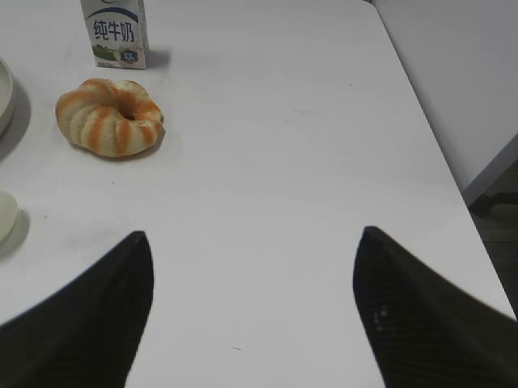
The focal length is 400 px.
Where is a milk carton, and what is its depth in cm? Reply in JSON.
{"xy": [115, 33], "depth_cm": 47.2}
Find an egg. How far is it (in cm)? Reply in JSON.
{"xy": [7, 215], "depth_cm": 33.8}
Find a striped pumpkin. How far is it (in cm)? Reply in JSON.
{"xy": [109, 116], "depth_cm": 39.4}
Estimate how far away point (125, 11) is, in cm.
45.2
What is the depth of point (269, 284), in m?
0.336
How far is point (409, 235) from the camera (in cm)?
38.2
